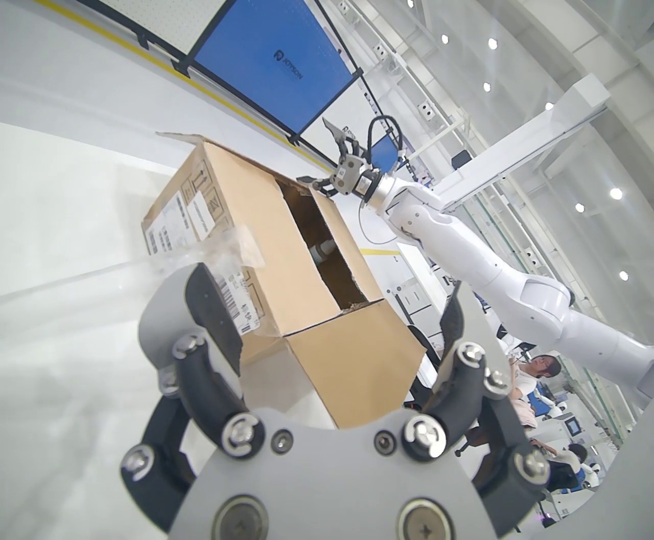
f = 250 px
**Question:** What is the distance between the camera and the box at (x=240, y=204)?
**Answer:** Around 0.26 meters.

**Question:** Is the spot at (x=506, y=245) nearer to the point the photo was taken from than the spot at (x=214, y=119)?
**Answer:** No

**Question:** distance from camera to the spot at (x=544, y=65)?
**Answer:** 4.13 meters, roughly.

